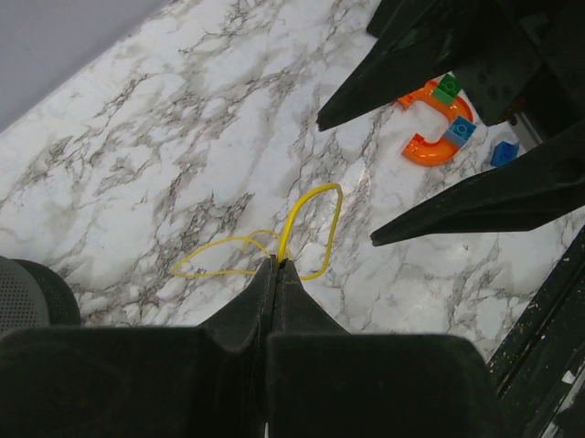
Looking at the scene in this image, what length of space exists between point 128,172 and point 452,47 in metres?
0.454

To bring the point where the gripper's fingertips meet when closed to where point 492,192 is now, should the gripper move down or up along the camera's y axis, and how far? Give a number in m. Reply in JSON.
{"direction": "up", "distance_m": 0.030}

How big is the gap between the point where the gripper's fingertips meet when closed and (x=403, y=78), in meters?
0.113

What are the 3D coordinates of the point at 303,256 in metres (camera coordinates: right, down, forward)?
(0.011, 0.045, 0.480)

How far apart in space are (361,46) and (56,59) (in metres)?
0.455

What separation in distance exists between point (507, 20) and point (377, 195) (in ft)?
1.193

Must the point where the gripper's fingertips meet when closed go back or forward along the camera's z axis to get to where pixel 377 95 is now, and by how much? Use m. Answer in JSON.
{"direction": "forward", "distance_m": 0.031}

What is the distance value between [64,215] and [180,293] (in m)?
0.196

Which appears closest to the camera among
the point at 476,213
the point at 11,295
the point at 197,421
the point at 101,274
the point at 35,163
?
the point at 197,421

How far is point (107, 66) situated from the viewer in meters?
0.543

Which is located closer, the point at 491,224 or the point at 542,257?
the point at 491,224

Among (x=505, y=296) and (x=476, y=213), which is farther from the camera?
(x=505, y=296)

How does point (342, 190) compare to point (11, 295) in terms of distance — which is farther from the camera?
point (342, 190)

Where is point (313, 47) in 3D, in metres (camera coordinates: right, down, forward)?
(0.029, -0.278, 0.562)

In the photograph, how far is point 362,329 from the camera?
0.460 m

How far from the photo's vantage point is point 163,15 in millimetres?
569

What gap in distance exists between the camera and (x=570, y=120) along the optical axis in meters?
0.153

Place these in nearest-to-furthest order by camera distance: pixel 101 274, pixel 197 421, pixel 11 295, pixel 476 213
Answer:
1. pixel 197 421
2. pixel 476 213
3. pixel 11 295
4. pixel 101 274

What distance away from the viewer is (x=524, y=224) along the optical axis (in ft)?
0.546

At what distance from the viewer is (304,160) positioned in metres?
0.515

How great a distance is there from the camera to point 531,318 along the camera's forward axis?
0.470m

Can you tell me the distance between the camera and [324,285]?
1.549ft

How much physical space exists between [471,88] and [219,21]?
1.670 feet

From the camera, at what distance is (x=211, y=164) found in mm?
509

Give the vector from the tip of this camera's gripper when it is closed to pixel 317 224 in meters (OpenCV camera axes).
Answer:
(0.037, -0.018, 0.343)

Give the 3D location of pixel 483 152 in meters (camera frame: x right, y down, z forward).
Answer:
(0.279, -0.105, 0.526)

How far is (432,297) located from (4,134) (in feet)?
2.116
